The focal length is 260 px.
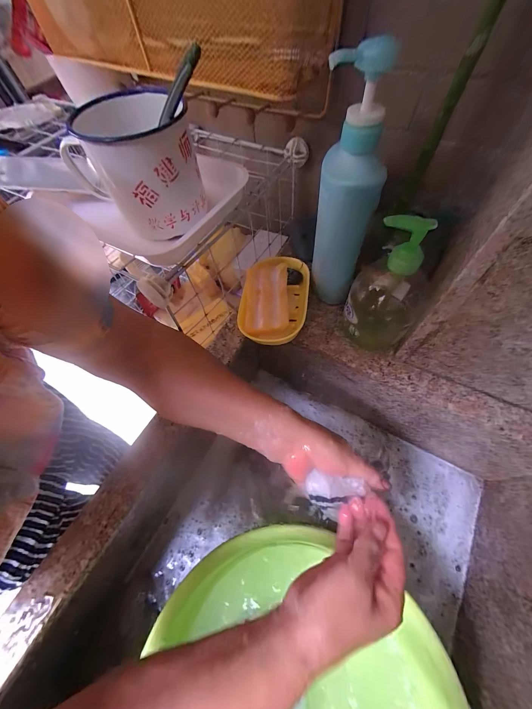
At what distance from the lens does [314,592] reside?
0.701ft

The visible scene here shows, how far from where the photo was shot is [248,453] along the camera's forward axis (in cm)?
50.4

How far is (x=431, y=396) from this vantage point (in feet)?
1.06

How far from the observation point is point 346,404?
509 millimetres

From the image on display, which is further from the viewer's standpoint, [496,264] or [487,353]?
[487,353]

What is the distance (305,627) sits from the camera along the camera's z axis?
0.20m

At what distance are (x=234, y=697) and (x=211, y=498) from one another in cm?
30.1

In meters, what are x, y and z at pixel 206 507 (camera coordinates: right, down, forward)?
(-0.106, 0.275, 0.464)

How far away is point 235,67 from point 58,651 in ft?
2.68

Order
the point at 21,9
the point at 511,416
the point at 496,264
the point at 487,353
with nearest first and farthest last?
the point at 496,264
the point at 487,353
the point at 511,416
the point at 21,9

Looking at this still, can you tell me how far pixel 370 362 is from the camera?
1.139 ft

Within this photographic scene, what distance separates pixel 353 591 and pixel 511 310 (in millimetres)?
268

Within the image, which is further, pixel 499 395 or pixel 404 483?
pixel 404 483

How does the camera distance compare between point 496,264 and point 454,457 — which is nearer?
point 496,264

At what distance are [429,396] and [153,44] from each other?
22.28 inches

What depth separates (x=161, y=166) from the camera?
0.768ft

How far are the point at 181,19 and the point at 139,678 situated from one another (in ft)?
2.00

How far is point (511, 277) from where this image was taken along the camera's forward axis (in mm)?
201

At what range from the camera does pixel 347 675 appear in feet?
1.18

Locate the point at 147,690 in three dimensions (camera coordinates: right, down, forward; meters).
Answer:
(-0.086, 0.243, 0.187)

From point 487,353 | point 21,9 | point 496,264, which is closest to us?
point 496,264

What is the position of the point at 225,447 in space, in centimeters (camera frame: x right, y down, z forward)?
(-7.9, 18.2, 50.4)

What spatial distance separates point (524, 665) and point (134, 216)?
2.065 ft
